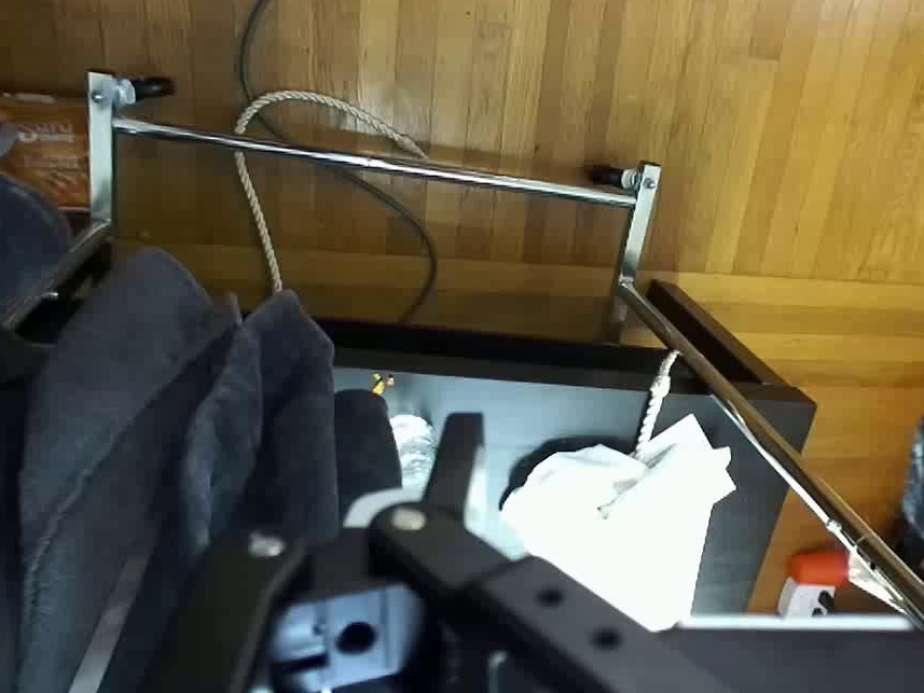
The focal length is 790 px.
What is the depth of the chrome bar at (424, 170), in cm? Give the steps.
True size ≈ 68.9 cm
Opposite edges: (114, 125), (636, 201)
Size in the image = sqrt((636 - 114)^2 + (201 - 125)^2) = 528 px
Distance = focal length * true size / size in the image = 790 * 68.9 / 528 = 103.1 cm
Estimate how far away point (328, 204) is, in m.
1.15
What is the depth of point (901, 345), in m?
1.55
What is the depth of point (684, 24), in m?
1.21
